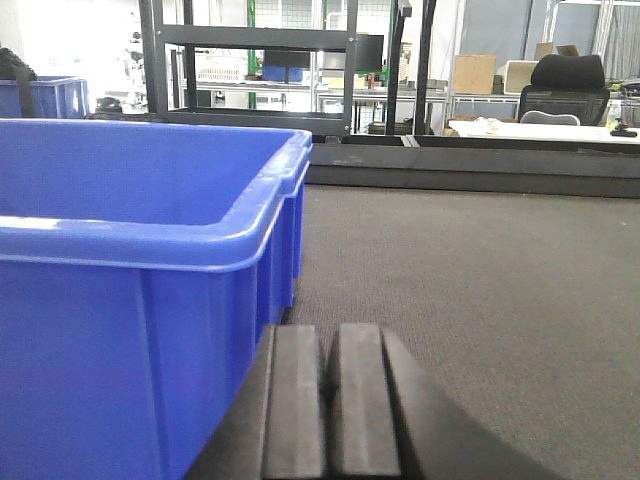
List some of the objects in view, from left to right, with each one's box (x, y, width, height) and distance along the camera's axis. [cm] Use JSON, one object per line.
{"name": "blue plastic bin", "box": [0, 120, 311, 360], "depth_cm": 19.9}
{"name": "blue plastic bin", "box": [0, 76, 89, 43], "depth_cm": 160.2}
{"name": "black metal frame", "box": [139, 0, 219, 136], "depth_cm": 165.5}
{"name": "black metal frame", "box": [306, 136, 334, 63], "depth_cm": 99.3}

